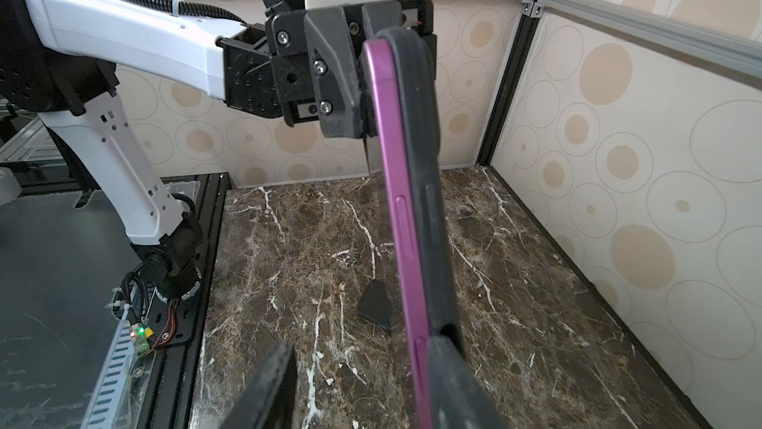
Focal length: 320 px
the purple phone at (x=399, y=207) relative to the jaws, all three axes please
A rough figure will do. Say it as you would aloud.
right: one centimetre, up: four centimetres and forward: two centimetres
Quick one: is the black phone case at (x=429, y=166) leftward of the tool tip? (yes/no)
no
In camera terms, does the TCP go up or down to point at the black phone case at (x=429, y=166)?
up
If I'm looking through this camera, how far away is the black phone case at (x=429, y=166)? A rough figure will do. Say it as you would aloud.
nine centimetres
